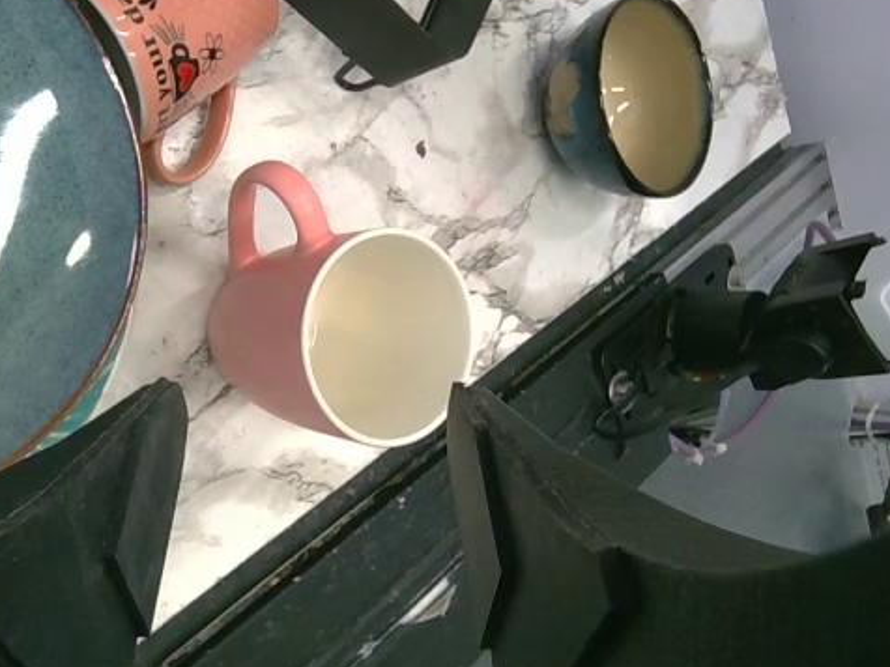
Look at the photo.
**Question:** If this photo were rotated 90 degrees counterclockwise, would the pink mug near x=339, y=333 be above or below the lettered salmon mug near x=186, y=10?
**Answer:** Above.

**Question:** If the image's left-right axis were reversed, which side of the pink mug near x=339, y=333 would the lettered salmon mug near x=186, y=10 be on: right or left?
**Answer:** Right.

